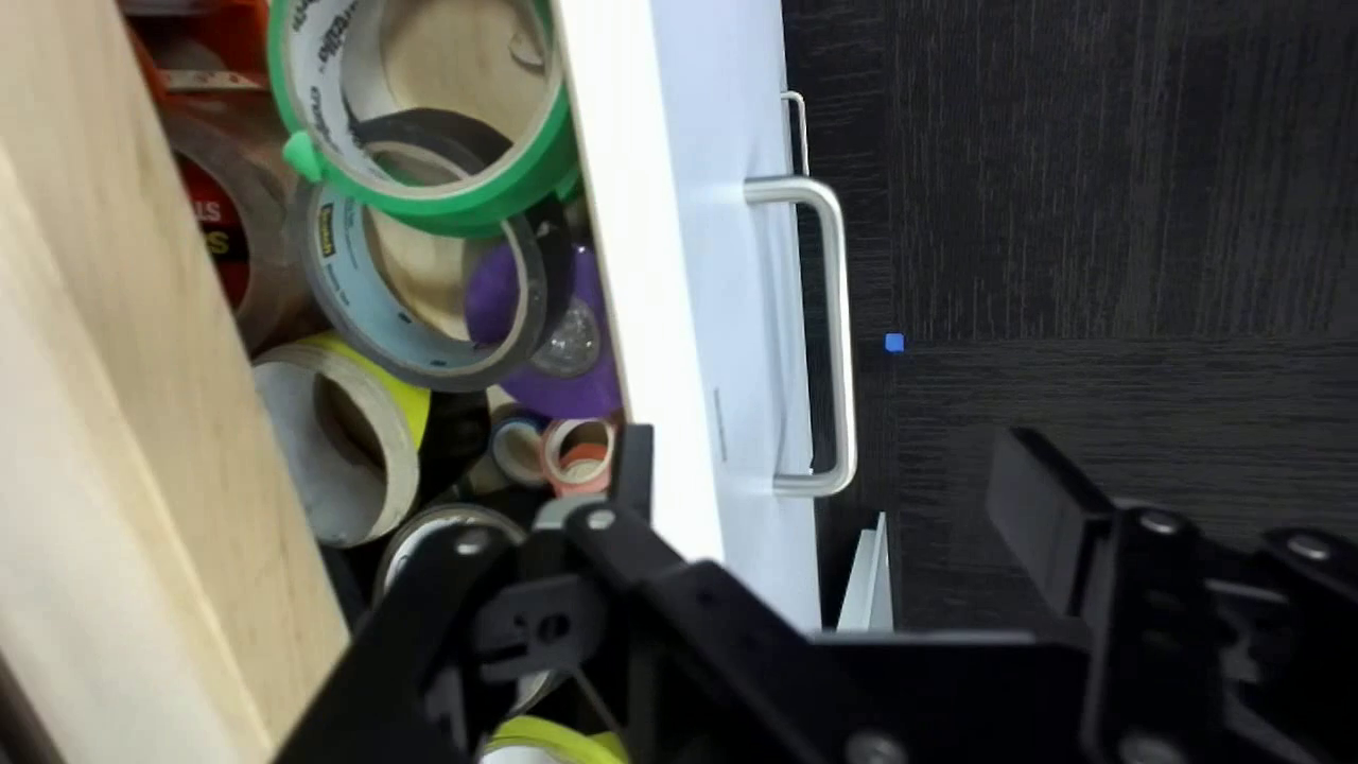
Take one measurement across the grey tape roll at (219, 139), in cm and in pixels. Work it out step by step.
True size ≈ 8.2 cm
Edges: (216, 112), (294, 323)
Apparent size = √((294 - 216)² + (323 - 112)²) = 225 px
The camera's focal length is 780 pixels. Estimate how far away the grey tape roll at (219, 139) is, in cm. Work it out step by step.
Distance = focal length · true size / apparent size = 780 · 8.2 / 225 = 28.4 cm
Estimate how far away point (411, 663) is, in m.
0.088
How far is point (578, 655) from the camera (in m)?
0.118
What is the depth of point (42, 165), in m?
0.159
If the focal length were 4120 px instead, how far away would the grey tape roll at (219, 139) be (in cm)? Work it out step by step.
Distance = focal length · true size / apparent size = 4120 · 8.2 / 225 = 150.2 cm
